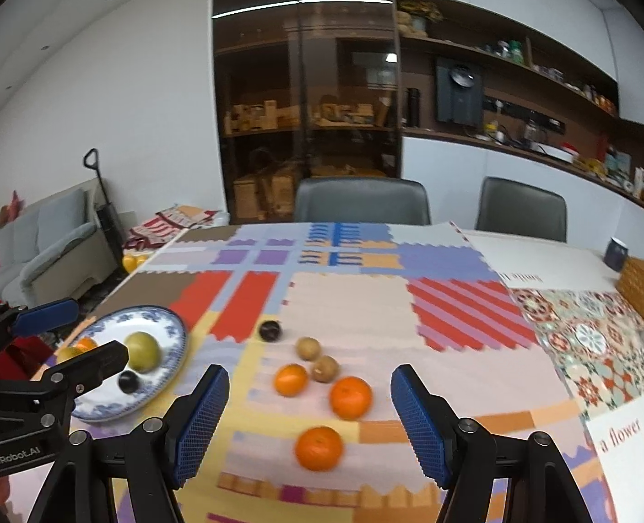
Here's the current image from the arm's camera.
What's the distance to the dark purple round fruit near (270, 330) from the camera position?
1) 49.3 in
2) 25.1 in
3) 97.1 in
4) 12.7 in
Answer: 4) 12.7 in
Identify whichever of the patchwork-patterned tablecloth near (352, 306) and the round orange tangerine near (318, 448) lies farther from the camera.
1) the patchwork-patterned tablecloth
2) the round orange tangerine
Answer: 1) the patchwork-patterned tablecloth
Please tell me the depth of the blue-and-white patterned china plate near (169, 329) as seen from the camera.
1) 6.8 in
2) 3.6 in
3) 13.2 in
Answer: 3) 13.2 in
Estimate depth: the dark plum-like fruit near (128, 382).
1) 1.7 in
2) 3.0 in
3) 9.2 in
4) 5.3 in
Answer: 3) 9.2 in
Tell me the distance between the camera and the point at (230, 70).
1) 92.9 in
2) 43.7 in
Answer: 2) 43.7 in
